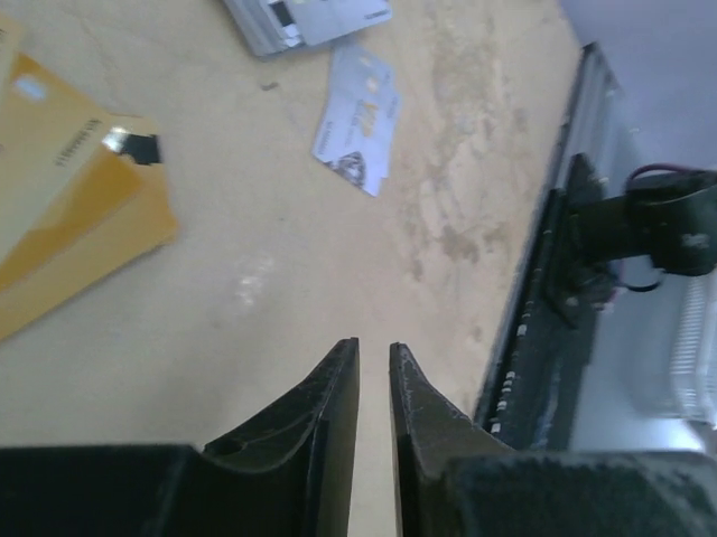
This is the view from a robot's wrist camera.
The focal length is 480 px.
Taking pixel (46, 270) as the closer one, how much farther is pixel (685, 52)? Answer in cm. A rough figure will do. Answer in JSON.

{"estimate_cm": 39}

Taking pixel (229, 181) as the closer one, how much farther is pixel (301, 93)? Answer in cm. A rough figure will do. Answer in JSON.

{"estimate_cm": 4}

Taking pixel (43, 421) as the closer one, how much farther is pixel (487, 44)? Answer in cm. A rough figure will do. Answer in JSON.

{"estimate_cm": 25}

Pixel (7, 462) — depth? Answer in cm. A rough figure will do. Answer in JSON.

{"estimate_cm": 4}

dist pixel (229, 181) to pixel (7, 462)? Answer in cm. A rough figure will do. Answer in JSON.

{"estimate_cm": 23}

